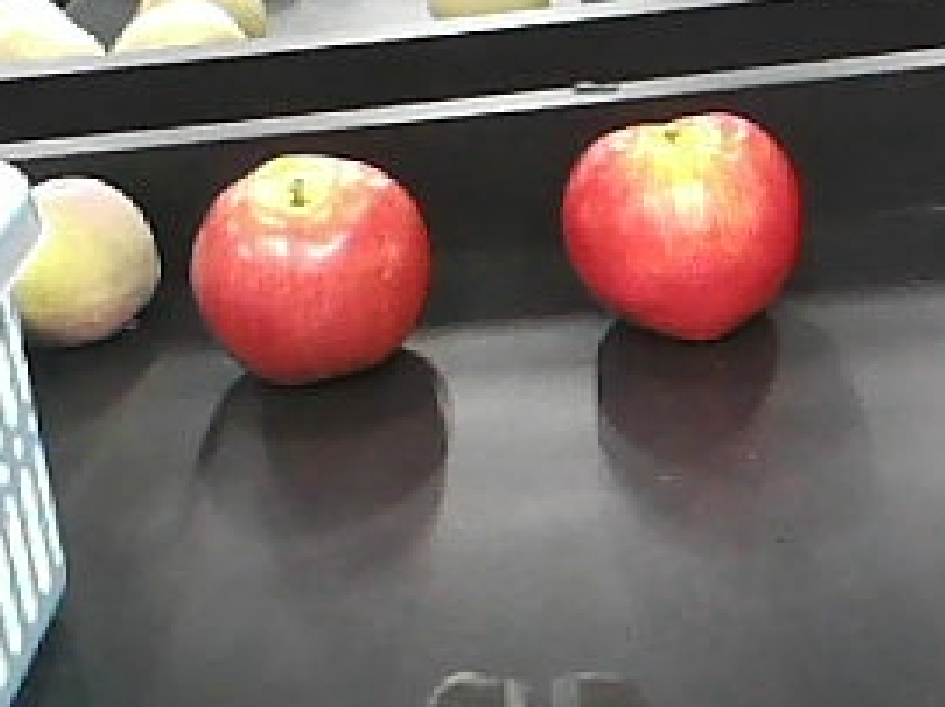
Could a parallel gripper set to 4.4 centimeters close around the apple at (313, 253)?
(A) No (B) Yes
A
